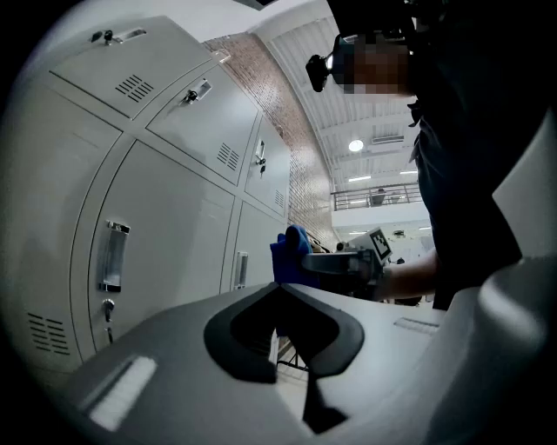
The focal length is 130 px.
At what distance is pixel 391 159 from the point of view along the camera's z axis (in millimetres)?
3808

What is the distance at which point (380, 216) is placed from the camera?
13.172 feet

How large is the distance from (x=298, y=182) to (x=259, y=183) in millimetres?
1687

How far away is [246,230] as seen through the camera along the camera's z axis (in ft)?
1.251

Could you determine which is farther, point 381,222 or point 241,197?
point 381,222

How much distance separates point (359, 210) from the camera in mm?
4411

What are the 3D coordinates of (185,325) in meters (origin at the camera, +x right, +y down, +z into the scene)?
(-0.046, 0.052, 0.047)

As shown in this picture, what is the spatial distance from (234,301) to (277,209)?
1.611ft

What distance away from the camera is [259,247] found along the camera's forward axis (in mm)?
427

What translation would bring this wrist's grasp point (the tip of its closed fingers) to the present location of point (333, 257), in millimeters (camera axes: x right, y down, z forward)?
(77, 3, 84)

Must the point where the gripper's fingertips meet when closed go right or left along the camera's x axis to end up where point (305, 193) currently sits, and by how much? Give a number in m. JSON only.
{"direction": "right", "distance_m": 0.441}

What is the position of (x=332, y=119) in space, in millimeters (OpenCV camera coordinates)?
(1690, -3234, 3360)

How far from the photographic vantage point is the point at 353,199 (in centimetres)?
481.9

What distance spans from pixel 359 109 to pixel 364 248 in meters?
4.912

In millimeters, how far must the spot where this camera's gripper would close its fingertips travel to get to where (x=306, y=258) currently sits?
94

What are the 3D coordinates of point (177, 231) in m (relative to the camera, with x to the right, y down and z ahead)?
(-0.194, 0.019, 0.215)

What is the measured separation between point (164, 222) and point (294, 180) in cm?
184.7

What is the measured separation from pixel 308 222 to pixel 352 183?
4168mm

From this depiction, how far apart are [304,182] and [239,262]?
214.1cm

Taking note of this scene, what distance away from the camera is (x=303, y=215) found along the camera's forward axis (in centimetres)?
207.0

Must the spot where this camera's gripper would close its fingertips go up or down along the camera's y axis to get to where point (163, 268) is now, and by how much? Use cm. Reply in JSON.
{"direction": "down", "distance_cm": 3.1}

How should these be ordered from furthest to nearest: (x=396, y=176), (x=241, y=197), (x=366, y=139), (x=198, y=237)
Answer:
1. (x=396, y=176)
2. (x=366, y=139)
3. (x=241, y=197)
4. (x=198, y=237)

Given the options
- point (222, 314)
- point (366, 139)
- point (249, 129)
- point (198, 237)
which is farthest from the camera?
point (366, 139)

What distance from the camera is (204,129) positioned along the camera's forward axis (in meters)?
0.263

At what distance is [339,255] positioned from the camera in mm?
193

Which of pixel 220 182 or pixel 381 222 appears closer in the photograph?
pixel 220 182

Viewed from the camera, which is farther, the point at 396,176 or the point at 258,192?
the point at 396,176
